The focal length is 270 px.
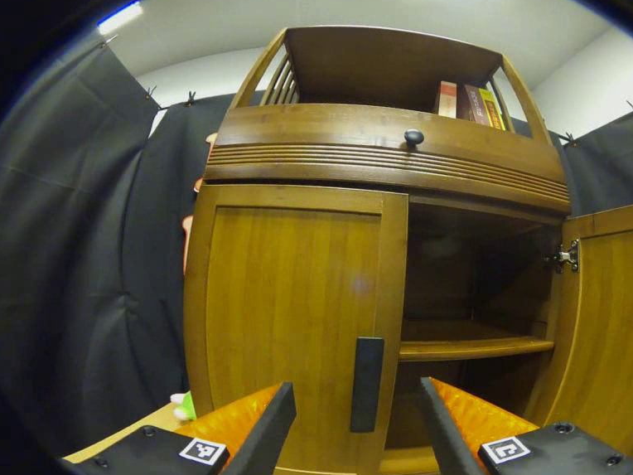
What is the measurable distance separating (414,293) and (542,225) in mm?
378

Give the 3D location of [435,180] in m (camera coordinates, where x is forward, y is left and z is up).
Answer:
(0.316, -0.153, 0.089)

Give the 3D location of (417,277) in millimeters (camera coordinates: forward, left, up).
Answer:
(621, -251, -111)

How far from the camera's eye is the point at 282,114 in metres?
0.37

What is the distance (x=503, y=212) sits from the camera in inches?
12.08

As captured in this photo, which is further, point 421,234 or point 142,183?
point 142,183

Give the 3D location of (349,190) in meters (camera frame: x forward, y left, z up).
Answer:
(0.325, -0.040, 0.068)

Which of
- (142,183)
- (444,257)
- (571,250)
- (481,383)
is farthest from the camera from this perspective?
(142,183)

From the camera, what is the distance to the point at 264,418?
0.09 metres

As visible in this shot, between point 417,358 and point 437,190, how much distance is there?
0.832ft

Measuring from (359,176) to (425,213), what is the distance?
0.13 m

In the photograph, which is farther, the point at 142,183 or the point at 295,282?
the point at 142,183

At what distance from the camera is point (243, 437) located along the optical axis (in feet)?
0.25

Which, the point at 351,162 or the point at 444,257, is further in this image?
the point at 444,257

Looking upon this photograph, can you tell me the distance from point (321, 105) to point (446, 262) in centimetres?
51.8

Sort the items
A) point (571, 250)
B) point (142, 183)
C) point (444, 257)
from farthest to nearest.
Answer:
1. point (142, 183)
2. point (444, 257)
3. point (571, 250)

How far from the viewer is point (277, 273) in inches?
12.57

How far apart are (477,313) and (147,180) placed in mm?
1259

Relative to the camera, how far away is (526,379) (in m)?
0.29

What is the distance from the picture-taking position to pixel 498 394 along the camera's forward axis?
0.36 m

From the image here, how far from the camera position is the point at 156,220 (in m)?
0.92

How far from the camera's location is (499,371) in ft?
1.28

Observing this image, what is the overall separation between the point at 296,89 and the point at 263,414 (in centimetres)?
93.6
